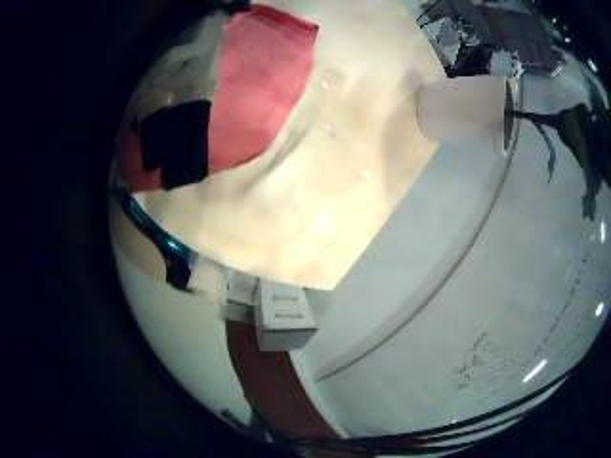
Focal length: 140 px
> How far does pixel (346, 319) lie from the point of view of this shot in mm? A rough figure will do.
768
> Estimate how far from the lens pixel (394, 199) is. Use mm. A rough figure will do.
392
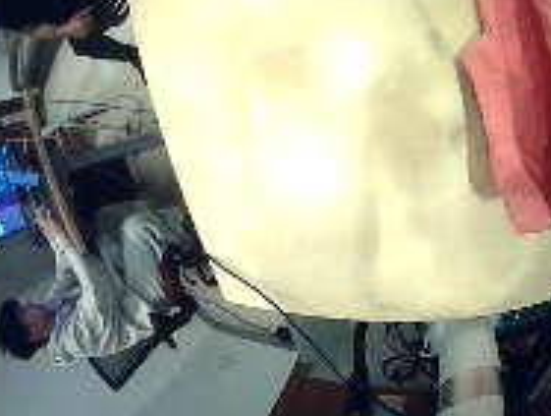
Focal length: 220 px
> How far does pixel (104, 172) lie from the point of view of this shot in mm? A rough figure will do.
1493
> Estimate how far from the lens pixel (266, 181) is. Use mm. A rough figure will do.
277
